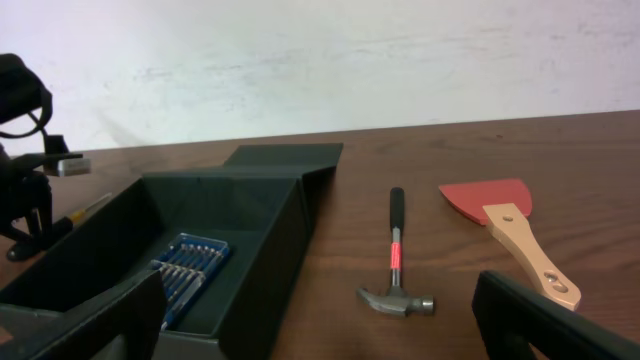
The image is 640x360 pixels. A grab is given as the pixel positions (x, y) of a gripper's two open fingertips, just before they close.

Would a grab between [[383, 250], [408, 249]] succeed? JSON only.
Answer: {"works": true}

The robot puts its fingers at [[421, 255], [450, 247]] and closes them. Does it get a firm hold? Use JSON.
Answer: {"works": false, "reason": "misses"}

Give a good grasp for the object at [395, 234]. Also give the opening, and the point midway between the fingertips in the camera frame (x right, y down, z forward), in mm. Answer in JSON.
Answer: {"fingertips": [[381, 242], [413, 241]], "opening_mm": 33, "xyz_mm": [84, 67, 341]}

